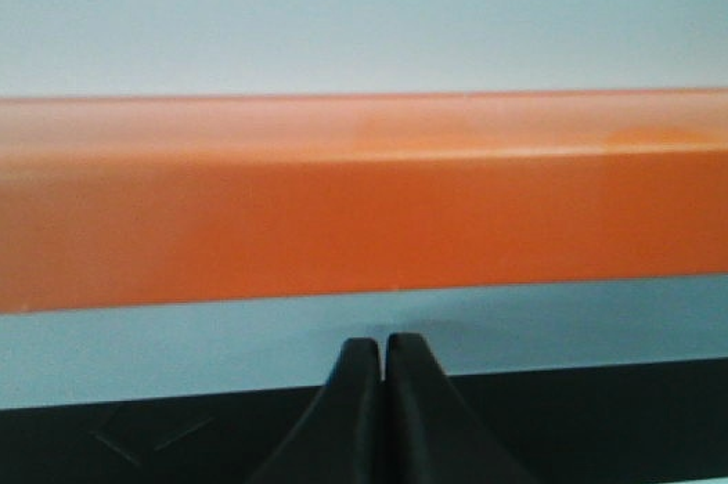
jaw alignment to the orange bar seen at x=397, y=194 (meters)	0.001 right, 0.040 up
